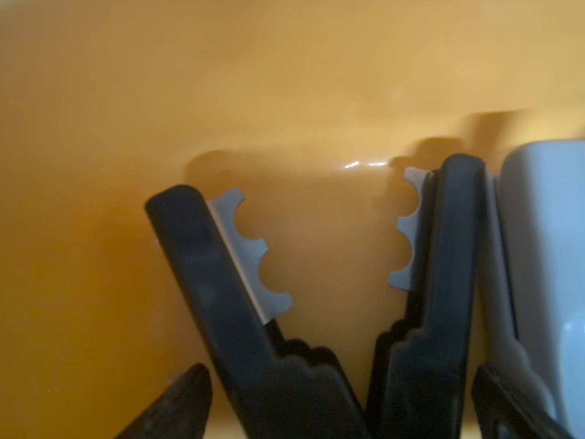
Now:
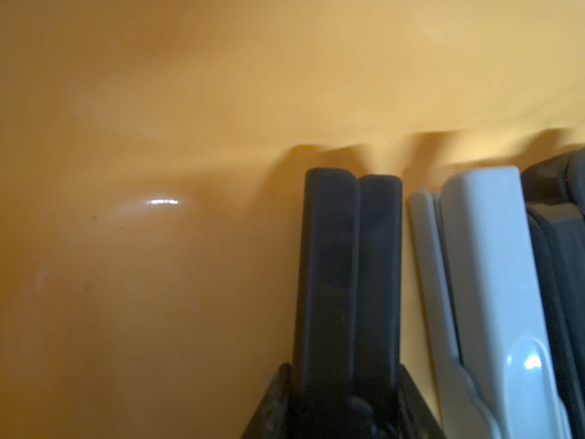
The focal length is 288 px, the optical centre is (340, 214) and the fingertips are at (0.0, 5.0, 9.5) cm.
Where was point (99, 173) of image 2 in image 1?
[188, 149]
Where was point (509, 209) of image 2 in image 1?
[574, 181]
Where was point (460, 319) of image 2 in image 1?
[517, 291]
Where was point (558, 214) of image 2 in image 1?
out of view
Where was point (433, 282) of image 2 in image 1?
[490, 257]
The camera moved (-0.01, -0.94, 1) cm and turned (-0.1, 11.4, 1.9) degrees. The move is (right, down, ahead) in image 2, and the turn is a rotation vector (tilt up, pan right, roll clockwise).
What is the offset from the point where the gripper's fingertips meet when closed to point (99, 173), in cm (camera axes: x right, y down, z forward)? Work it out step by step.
Match in image 1: (188, 149)
Lens distortion: small, but non-square pixels can throw off triangulation
Depth ≈ 7.9 cm
Right of the camera = (x - centre x) × depth / focal length = (99 - 340) × 7.9 / 288 = -6.6 cm
Down from the camera = (y - centre y) × depth / focal length = (173 - 214) × 7.9 / 288 = -1.1 cm
Offset = (right, down, depth) - fingertips = (-6.6, -1.1, 7.9) - (0.0, 5.0, 9.5) = (-6.6, -6.1, -1.6) cm
Between the fingers? no
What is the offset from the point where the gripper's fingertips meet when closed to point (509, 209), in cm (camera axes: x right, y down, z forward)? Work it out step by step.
Match in image 1: (574, 181)
Lens distortion: small
Without the rotation = (574, 181) rotated by (0.1, -11.4, -1.9) degrees = (490, 179)
Parallax in y = 179 - 209 = -30 px
Pixels from centre = 179 - 214 = -35 px
Depth = (focal length × move down - pixels from centre × move ahead) / parallax = (288 × (-0.94) - (-35) × 1) / (-30) = (-270.72 - (-35)) / (-30) = -235.72 / (-30) = 7.9 cm
Right of the camera = (x - centre x) × depth / focal length = (509 - 340) × 7.9 / 288 = 4.6 cm
Down from the camera = (y - centre y) × depth / focal length = (209 - 214) × 7.9 / 288 = -0.1 cm
Offset = (right, down, depth) - fingertips = (4.6, -0.1, 7.9) - (0.0, 5.0, 9.5) = (4.6, -5.1, -1.6) cm
Between the fingers? no
